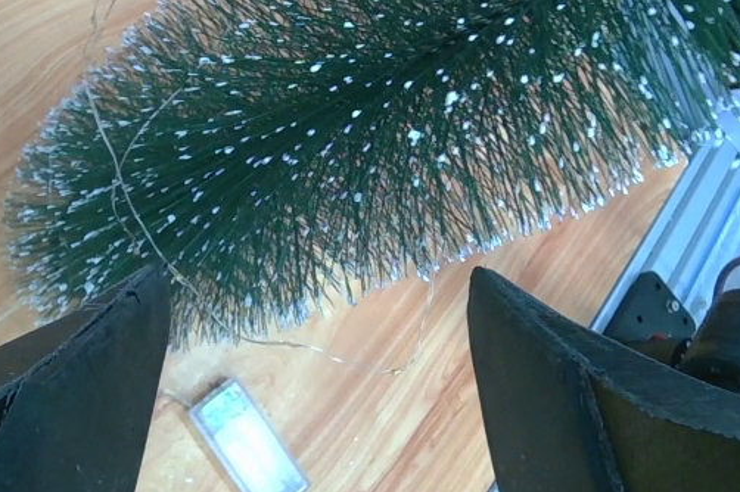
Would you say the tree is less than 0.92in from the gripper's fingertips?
Nope
